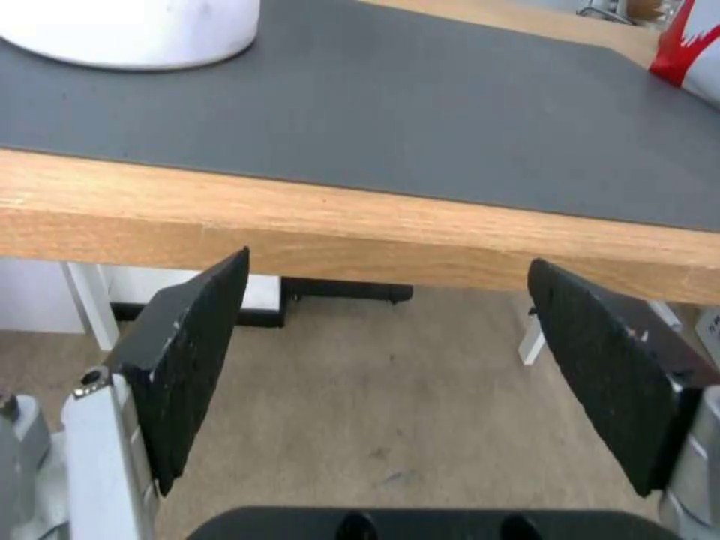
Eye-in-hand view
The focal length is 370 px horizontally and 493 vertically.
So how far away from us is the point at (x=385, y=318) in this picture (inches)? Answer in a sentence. The distance from the camera to the point at (x=385, y=318) is 43.4 in.
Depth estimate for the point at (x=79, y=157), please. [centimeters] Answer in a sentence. Relative to the camera, the point at (x=79, y=157) sits at a depth of 17.7 cm.
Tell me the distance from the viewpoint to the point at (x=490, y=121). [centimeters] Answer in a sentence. The camera sees the point at (x=490, y=121) at a depth of 28.3 cm.
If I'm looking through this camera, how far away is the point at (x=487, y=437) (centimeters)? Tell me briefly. The point at (x=487, y=437) sits 88.2 cm from the camera.
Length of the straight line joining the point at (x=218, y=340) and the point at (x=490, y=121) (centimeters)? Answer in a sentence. The distance of the point at (x=218, y=340) from the point at (x=490, y=121) is about 24.9 cm.
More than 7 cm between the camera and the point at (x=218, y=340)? Yes.
